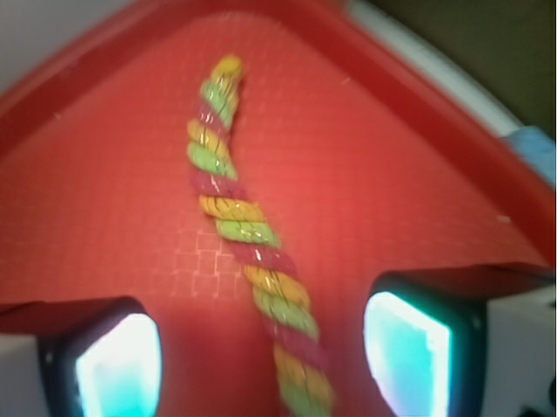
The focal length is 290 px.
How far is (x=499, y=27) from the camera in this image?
0.413ft

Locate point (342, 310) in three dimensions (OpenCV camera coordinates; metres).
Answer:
(0.031, 0.039, 0.112)

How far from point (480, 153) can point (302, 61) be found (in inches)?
3.71

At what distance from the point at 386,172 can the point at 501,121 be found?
8.3 cm

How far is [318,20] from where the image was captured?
0.134 m

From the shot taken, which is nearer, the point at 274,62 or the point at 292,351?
the point at 292,351

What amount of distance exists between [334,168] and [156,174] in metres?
0.078

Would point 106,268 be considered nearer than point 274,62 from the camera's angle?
Yes

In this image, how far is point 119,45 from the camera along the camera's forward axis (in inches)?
5.25

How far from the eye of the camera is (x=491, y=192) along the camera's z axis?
0.414 feet

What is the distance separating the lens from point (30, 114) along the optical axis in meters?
0.123

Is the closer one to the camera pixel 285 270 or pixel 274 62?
pixel 285 270

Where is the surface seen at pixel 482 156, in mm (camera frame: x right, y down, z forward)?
(97, -25, 121)

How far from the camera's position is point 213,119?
12.4 cm

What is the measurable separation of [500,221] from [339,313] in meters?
0.089

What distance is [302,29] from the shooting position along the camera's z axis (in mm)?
142

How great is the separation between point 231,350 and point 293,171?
77 mm

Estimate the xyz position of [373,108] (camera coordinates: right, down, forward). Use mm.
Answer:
(53, -51, 137)

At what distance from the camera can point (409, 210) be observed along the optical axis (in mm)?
125

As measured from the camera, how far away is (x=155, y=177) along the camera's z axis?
0.404 ft

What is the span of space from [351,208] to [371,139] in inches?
1.43
